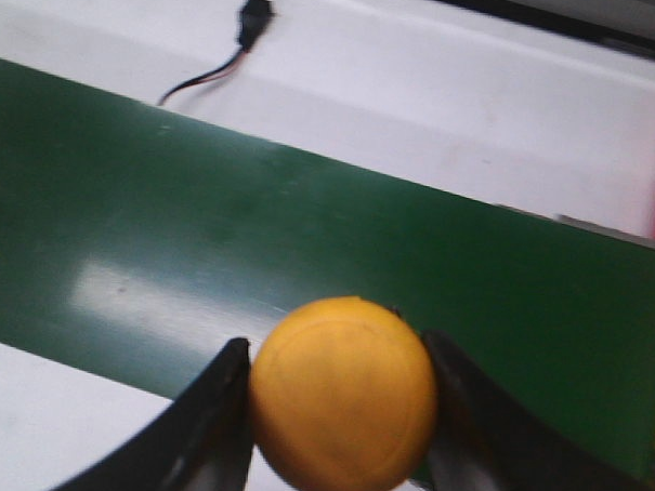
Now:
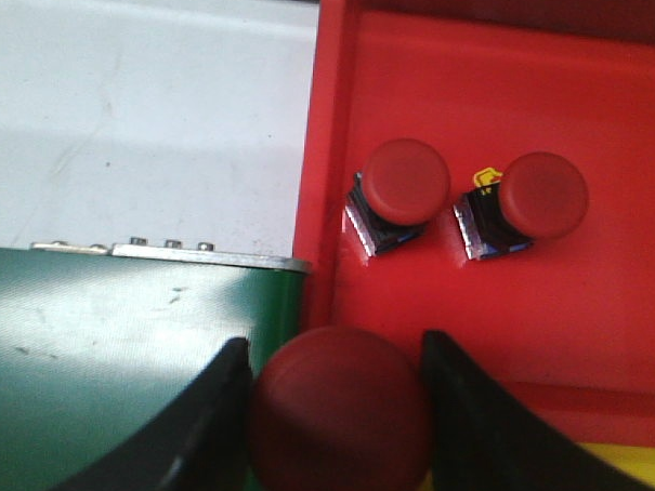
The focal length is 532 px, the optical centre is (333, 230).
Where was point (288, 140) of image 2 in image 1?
[633, 169]
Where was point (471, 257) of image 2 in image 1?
out of view
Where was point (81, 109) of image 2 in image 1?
[471, 117]
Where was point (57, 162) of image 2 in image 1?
[450, 153]
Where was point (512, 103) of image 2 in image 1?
out of view
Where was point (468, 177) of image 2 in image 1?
out of view
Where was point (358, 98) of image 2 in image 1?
out of view
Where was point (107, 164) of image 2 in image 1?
[487, 162]
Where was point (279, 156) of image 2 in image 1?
[625, 181]
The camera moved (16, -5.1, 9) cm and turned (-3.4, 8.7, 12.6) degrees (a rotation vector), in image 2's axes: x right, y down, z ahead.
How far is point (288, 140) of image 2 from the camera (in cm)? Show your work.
In image 1: (633, 169)
Lens distortion: small
Corrected for the turn = (633, 169) rotated by (3.4, -8.7, -12.6) degrees = (515, 90)
Parallax in x = 515 - 288 = 227 px
Pixels from centre = 515 - 333 = 182 px
Depth = (focal length * move right - pixels from centre * move ahead) / parallax = (532 * 16 - 182 * 9) / 227 = (8512 - 1638) / 227 = 6874 / 227 = 30.3 cm
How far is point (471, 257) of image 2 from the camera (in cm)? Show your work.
In image 1: out of view, so can't triangulate
Depth by eye: about 29.0 cm
